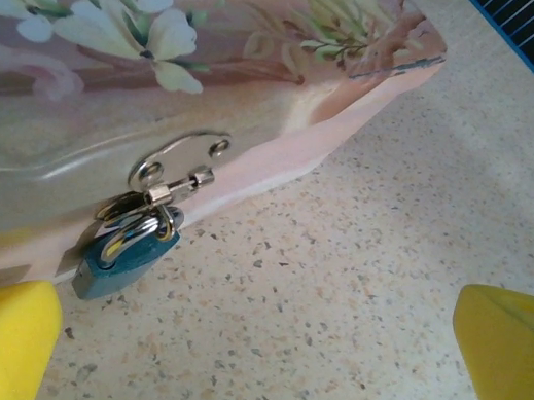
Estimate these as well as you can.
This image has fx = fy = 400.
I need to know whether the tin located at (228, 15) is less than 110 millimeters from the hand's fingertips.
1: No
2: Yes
2
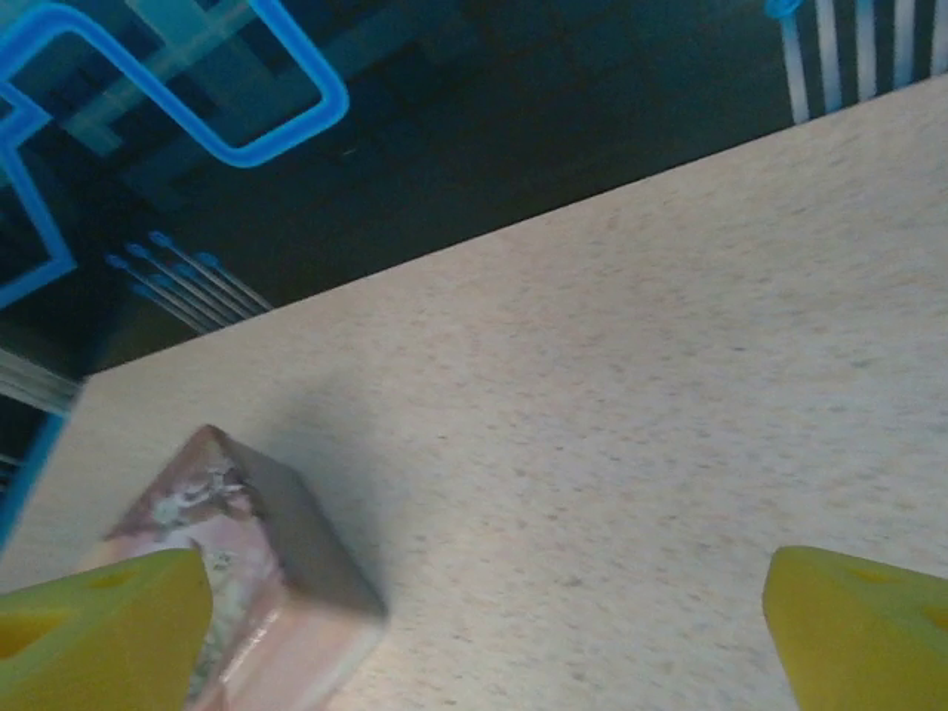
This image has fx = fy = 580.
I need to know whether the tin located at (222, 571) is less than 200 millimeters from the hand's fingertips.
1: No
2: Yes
1
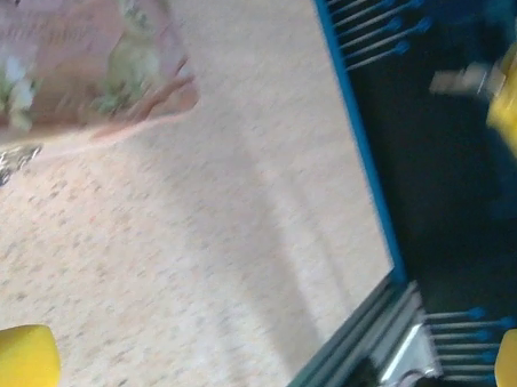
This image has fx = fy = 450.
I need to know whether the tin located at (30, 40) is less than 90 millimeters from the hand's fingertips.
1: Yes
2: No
2
